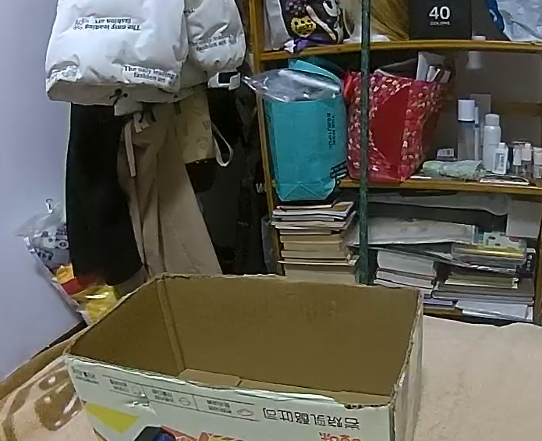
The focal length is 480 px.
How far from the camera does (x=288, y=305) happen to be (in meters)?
0.401

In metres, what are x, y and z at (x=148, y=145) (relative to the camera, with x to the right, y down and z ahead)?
(-0.307, -0.188, 1.162)

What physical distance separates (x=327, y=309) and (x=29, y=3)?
4.317 ft

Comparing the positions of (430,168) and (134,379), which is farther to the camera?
(430,168)

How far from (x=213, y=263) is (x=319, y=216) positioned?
1.022 feet

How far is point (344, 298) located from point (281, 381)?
0.376 feet

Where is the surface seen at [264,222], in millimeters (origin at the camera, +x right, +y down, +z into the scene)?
(-17, 6, 1285)

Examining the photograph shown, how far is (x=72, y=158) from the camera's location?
1.135m

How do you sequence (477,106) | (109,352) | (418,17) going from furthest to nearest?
(477,106)
(418,17)
(109,352)

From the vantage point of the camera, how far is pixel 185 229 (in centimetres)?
124.6

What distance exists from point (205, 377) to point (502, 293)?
0.887 metres

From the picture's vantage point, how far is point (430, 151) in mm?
1167

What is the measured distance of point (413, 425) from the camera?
327mm

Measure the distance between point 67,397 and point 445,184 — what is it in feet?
2.876

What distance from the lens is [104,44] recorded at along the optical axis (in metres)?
0.848

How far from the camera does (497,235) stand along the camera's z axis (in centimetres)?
108.1

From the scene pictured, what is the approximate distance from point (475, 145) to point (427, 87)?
19.5 centimetres

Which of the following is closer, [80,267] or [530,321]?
[530,321]

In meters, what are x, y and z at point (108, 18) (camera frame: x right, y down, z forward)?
(-0.335, -0.399, 0.858)

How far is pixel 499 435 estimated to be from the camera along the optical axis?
326mm

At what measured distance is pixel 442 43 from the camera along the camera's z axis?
95.0 cm

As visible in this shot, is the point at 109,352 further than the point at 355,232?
No

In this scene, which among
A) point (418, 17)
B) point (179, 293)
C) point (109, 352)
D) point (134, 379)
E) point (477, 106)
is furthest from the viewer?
point (477, 106)
